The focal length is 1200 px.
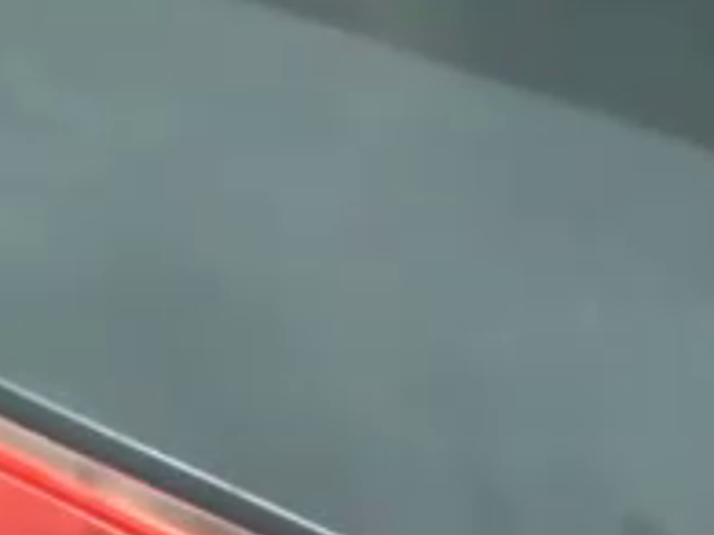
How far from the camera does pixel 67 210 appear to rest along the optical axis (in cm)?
29.9

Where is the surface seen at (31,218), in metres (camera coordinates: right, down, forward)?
(-0.084, -0.012, 0.296)

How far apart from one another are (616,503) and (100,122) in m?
0.166

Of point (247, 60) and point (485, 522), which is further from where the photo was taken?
point (247, 60)

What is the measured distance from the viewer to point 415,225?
313 millimetres

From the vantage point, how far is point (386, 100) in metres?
0.341

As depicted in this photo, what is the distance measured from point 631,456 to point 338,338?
72 mm

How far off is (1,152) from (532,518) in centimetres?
16.5

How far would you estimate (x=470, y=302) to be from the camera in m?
0.298

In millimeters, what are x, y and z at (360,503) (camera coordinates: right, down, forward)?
(0, 52, 258)

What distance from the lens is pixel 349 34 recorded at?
35.8cm

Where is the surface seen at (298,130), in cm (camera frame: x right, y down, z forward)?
(-1.7, -3.7, 32.9)

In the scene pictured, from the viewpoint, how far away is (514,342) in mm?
292

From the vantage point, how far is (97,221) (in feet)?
0.978

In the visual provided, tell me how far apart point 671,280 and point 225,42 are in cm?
14.1

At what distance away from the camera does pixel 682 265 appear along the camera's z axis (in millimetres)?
315

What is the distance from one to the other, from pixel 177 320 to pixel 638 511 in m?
0.113

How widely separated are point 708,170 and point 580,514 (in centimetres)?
11.9

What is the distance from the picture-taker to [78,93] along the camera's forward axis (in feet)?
1.077
